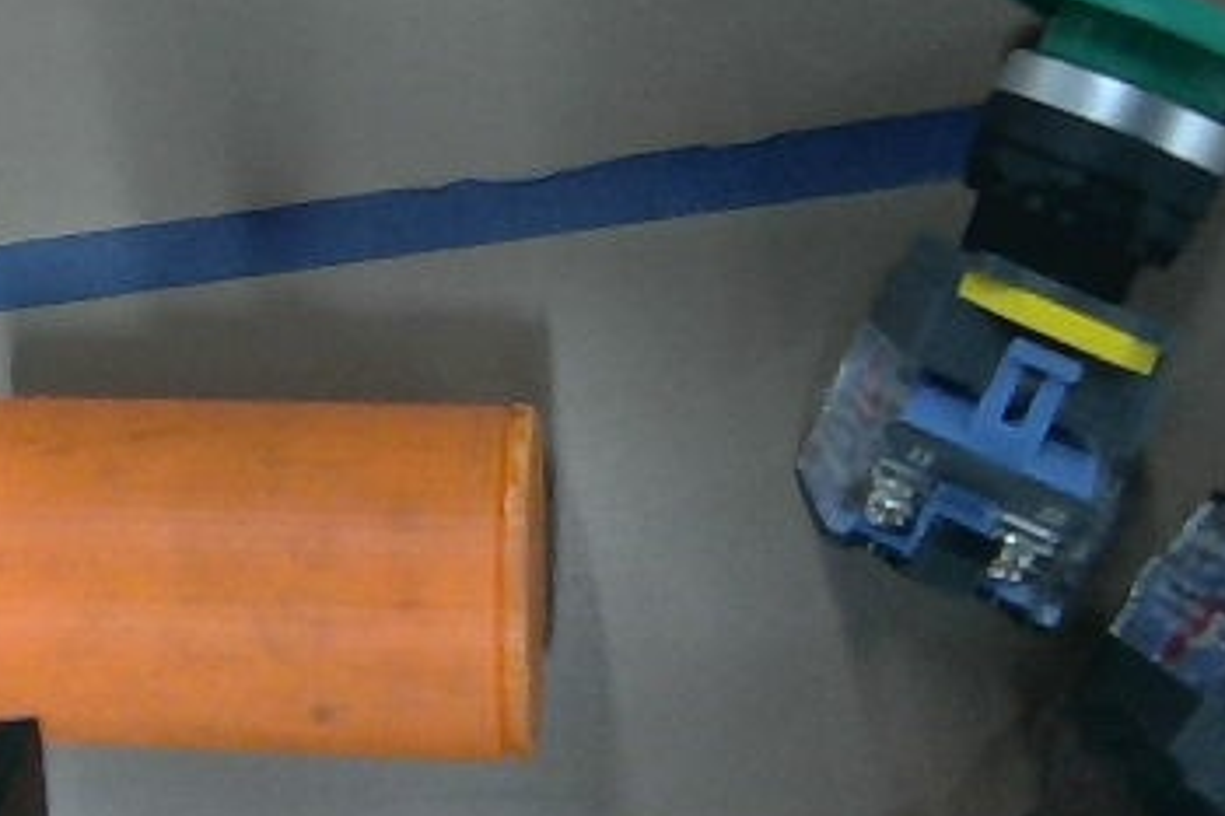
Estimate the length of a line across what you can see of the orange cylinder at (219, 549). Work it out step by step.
Actual size ~ 4.3 cm
Opposite edges: (215, 746), (222, 403)
Size in the image = sqrt((222 - 215)**2 + (746 - 403)**2) = 343 px
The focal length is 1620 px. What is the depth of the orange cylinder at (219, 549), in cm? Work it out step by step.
Distance from the camera = focal length * actual size / size in the image = 1620 * 4.3 / 343 = 20.3 cm
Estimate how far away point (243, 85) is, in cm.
24.1
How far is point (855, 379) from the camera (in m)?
0.22
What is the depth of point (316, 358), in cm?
24.1
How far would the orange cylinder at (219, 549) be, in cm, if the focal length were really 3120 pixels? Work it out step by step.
Distance from the camera = focal length * actual size / size in the image = 3120 * 4.3 / 343 = 39.1 cm
